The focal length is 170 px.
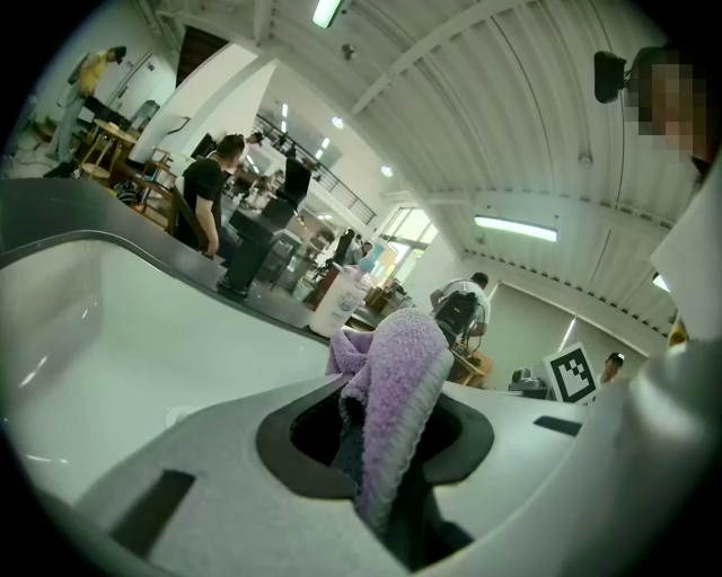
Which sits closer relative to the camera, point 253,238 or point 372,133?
point 253,238

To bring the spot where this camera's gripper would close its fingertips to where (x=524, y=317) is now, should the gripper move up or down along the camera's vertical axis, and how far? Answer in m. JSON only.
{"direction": "down", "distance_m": 0.533}

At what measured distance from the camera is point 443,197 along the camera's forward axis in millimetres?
2592

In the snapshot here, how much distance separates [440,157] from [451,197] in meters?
0.69

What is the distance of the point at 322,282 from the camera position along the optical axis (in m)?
2.59

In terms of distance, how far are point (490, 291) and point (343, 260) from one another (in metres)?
3.23

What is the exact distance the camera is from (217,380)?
0.381 ft

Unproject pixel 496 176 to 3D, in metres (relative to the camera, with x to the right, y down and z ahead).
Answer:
(1.703, -1.467, 1.674)

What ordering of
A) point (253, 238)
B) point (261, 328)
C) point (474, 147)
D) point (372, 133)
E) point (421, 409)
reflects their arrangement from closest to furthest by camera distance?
point (421, 409)
point (253, 238)
point (261, 328)
point (474, 147)
point (372, 133)

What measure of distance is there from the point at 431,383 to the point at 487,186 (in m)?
2.94

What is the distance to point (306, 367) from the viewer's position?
8.68 inches

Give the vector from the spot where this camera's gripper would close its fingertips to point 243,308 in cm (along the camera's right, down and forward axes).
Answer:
(-18.8, -2.4, 10.6)

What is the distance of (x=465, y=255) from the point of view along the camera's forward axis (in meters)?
4.05

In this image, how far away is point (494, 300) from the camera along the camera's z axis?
3.25 meters

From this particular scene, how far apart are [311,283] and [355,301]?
2511mm

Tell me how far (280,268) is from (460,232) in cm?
375.5

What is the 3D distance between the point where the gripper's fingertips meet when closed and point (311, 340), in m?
0.21

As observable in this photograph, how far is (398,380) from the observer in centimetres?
6.7

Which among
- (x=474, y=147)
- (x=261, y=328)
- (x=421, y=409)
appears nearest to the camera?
(x=421, y=409)

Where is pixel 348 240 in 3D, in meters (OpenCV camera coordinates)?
(-0.322, -0.820, 2.871)

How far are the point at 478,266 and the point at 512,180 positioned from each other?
8.100ft

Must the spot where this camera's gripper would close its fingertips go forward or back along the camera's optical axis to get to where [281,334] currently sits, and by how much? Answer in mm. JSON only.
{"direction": "forward", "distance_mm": 135}

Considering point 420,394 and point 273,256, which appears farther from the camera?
point 273,256

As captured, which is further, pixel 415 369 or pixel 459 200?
pixel 459 200

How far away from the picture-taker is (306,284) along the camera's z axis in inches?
97.20

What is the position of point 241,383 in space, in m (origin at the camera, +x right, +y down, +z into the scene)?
(-0.116, 0.089, 0.126)

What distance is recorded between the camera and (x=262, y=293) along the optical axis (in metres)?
0.28
